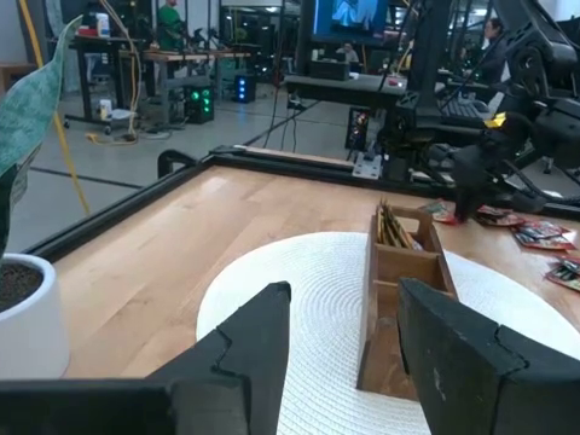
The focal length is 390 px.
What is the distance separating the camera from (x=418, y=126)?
0.654 m

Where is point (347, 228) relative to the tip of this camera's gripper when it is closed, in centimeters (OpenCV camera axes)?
(6.9, -0.4, 45.7)

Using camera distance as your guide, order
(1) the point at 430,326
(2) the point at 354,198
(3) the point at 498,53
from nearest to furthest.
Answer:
(1) the point at 430,326 → (3) the point at 498,53 → (2) the point at 354,198

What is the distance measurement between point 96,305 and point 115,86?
3.909 m

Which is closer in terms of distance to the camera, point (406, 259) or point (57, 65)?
point (57, 65)

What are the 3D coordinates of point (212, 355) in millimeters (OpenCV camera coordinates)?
(-13, 23, 65)

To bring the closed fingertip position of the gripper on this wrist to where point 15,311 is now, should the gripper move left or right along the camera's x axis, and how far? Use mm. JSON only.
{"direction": "left", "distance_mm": 185}

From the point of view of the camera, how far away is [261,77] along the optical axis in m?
4.443

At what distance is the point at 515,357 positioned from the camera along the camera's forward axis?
2.40 inches

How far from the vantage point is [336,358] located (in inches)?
12.81

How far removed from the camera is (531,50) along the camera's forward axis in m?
0.479

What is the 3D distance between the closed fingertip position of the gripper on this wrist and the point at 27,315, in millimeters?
237

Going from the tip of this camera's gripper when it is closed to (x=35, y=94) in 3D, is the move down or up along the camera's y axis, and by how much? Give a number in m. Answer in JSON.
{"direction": "up", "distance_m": 0.095}

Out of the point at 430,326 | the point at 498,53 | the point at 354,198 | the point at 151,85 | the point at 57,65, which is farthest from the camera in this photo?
the point at 151,85

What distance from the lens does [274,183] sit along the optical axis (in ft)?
2.379

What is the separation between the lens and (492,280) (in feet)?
1.484

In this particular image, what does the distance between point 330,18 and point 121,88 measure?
3289 millimetres

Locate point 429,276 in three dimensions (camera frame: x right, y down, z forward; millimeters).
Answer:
(134, 56, 370)

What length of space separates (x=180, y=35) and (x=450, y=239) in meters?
3.849

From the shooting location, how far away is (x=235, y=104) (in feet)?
17.364

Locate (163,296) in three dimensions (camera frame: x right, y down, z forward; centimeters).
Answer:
(-12.6, 7.9, 39.4)

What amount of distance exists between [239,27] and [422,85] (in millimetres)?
4067

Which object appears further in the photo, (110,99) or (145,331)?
(110,99)

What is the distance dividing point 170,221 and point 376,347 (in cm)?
36.8

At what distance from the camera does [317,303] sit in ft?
1.292

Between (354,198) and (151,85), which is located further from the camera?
(151,85)

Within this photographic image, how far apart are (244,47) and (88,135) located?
5.898 feet
